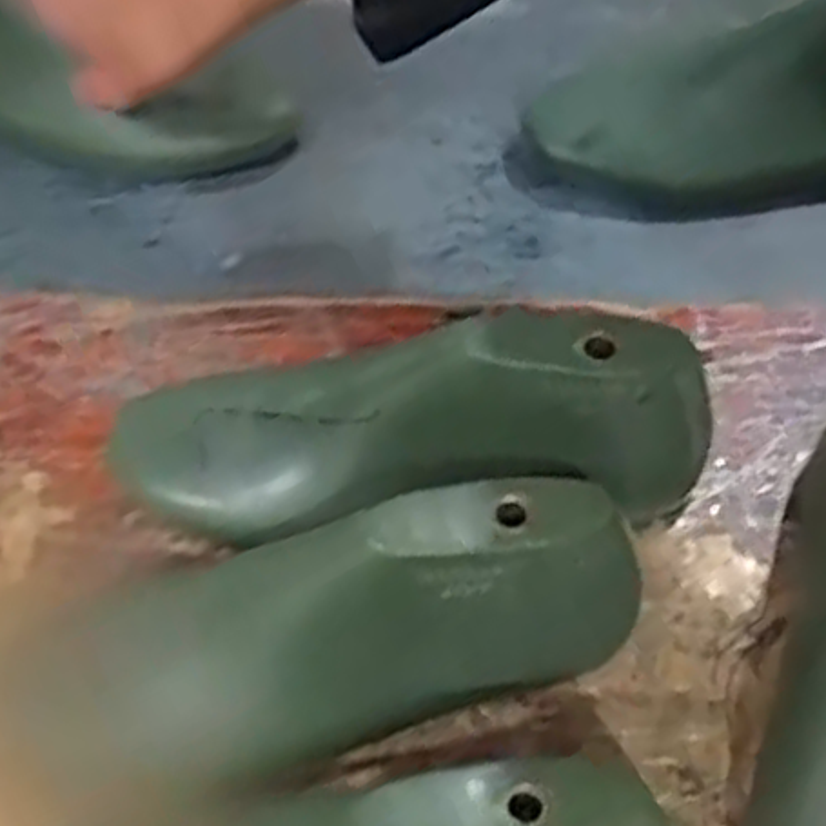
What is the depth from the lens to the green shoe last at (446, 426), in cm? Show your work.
Edges: (112, 441), (710, 407)
Physical size across the line of sight ≈ 24.5 cm
Size in pixels = √((710 − 112)² + (441 − 407)²) = 599 px
Focal length ≈ 1280 px
Distance from the camera = focal length × physical size ÷ size in pixels = 1280 × 24.5 ÷ 599 = 52.4 cm
